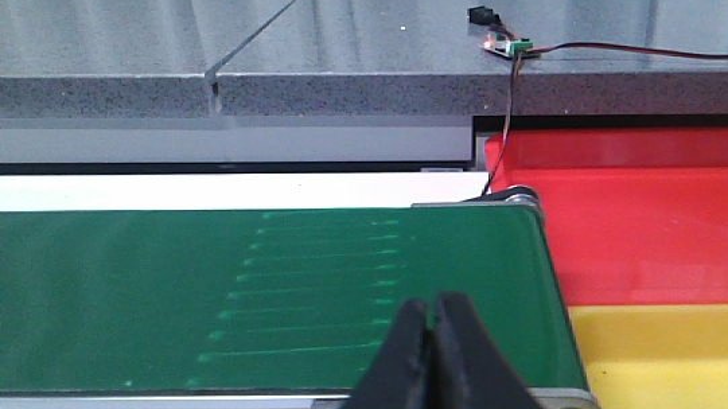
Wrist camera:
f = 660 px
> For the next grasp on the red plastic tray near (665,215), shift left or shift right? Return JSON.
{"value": "right"}
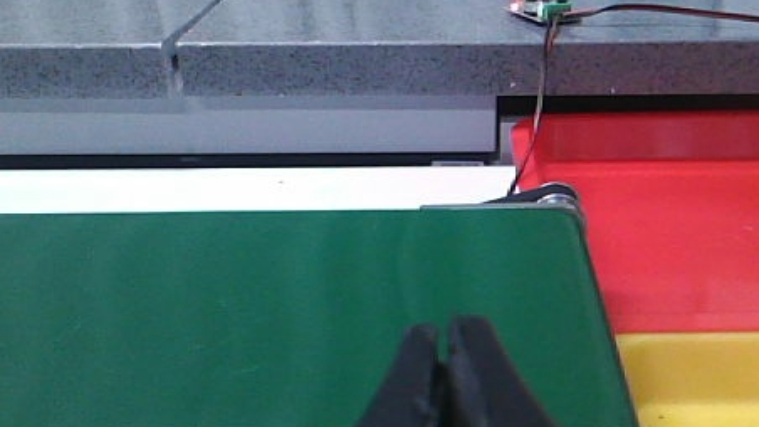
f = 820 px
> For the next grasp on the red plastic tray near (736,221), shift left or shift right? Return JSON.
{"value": "right"}
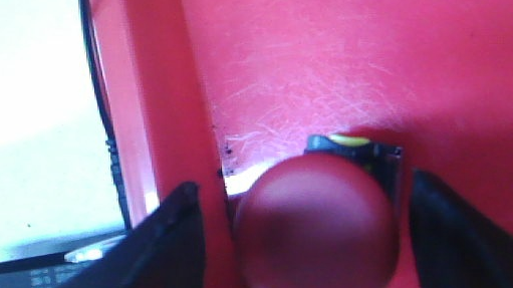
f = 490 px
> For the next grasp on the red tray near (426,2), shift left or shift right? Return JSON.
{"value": "right"}
